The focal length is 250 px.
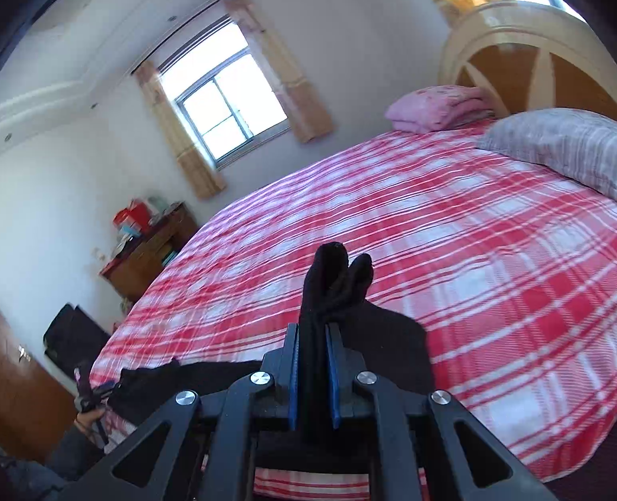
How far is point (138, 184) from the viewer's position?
261.0 cm

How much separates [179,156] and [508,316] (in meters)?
2.895

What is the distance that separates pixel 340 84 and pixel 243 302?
7.259 ft

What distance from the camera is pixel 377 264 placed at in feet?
1.300

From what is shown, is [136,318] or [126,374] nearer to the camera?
[126,374]

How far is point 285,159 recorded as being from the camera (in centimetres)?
235.7

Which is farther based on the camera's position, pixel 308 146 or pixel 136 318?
pixel 308 146

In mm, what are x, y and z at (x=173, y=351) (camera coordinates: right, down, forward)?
(-318, 232, 474)

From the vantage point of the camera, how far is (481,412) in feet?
0.399

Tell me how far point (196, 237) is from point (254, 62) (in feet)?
6.323

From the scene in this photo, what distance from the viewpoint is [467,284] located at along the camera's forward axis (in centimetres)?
24.3

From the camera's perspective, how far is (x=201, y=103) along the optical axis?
2175 mm

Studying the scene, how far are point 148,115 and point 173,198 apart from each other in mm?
1148

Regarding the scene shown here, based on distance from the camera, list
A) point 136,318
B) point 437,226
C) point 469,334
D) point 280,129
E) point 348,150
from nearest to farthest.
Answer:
1. point 469,334
2. point 437,226
3. point 136,318
4. point 348,150
5. point 280,129

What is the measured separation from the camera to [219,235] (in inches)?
43.12

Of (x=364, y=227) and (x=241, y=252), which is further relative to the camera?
(x=241, y=252)

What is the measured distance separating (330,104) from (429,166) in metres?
1.781

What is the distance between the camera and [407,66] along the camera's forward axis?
1.688m

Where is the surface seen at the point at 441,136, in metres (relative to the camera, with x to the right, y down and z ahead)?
(0.542, -0.476, 0.822)

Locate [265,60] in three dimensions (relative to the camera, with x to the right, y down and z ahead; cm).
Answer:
(-38.7, -175.9, 172.8)

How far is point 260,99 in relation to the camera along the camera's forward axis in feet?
7.001

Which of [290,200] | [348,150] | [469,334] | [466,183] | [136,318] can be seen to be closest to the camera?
[469,334]

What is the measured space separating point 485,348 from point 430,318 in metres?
0.078
